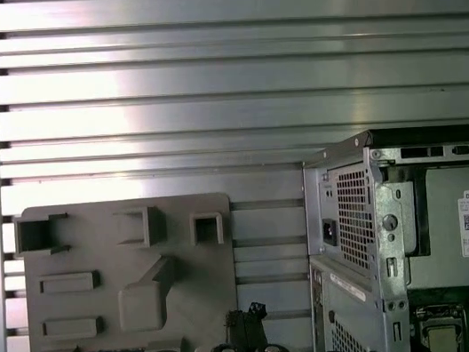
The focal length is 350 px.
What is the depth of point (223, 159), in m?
0.379
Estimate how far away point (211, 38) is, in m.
0.382
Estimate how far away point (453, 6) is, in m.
0.389
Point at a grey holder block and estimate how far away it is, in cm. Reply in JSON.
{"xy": [143, 299], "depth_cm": 23.0}
